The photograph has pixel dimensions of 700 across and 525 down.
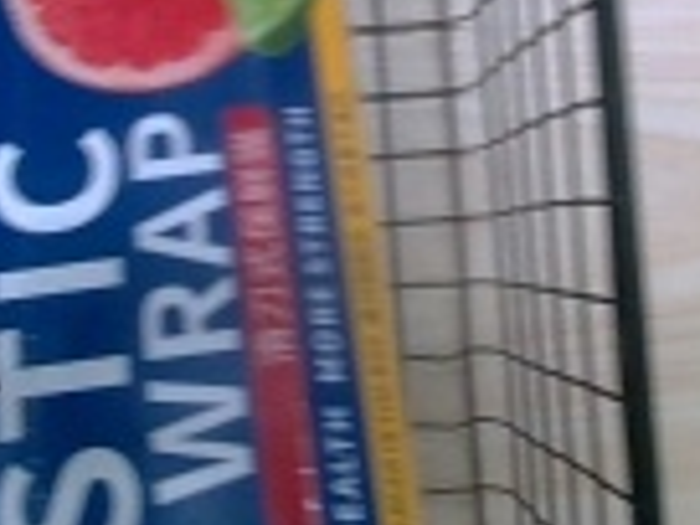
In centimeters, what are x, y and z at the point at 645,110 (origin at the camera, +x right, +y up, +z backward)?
(6.1, 3.2, -22.9)

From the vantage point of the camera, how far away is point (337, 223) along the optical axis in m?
0.12

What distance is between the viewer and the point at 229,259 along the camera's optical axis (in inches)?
4.80

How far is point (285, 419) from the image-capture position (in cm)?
11.8

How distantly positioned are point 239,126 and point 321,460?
0.124ft

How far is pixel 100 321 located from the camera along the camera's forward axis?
0.12 m

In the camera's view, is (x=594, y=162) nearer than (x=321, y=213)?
No

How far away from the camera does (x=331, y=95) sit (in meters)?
0.13

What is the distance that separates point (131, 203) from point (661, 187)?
139 millimetres

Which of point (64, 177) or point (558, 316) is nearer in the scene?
point (64, 177)

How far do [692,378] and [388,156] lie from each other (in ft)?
0.25

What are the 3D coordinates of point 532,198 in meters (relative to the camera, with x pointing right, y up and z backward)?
(0.037, 0.013, -0.228)

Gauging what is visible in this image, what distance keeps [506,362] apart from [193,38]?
12.0 cm

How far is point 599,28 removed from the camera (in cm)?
14.6

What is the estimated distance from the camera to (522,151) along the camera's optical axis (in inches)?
8.91

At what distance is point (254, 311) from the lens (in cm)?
12.1

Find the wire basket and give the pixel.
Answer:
(537, 23)

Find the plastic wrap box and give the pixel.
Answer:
(151, 151)

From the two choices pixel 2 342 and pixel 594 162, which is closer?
pixel 2 342
